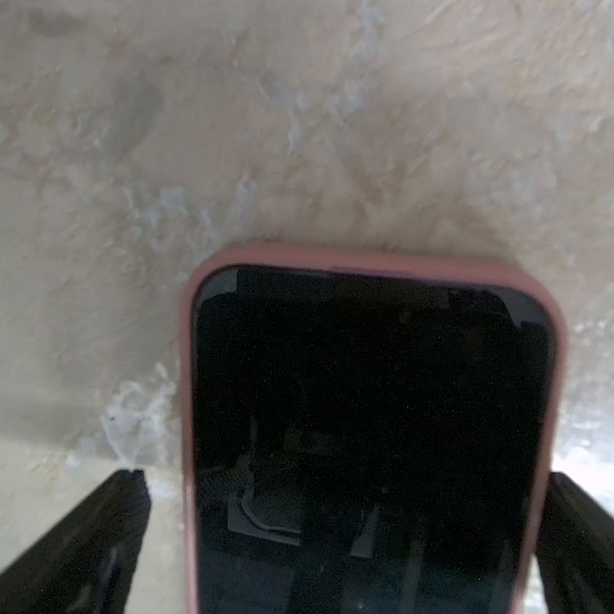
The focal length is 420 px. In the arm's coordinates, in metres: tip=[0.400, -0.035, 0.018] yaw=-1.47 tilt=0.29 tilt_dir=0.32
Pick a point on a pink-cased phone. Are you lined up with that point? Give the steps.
Pink-cased phone: pixel (369, 443)
Where the gripper would land: (343, 492)
Offset right in the picture ≈ 0.006 m
Offset up in the picture ≈ 0.018 m
Picture right, in the arm's axes = (cos(yaw), sin(yaw)) = (cos(-1.47), sin(-1.47)) = (0.101, -0.995)
Picture up, in the arm's axes = (-sin(yaw), cos(yaw)) = (0.995, 0.101)
Move = offset right × picture right + offset up × picture up = 0.006 × (0.101, -0.995) + 0.018 × (0.995, 0.101) = (0.019, -0.004) m
Target = tip + move = (0.400, -0.035) + (0.019, -0.004) = (0.419, -0.039) m
Distance to move = √(0.019² + (-0.004)²) = 0.019 m
Lined up (within 0.02 m)? 0.019 < 0.02, so yes
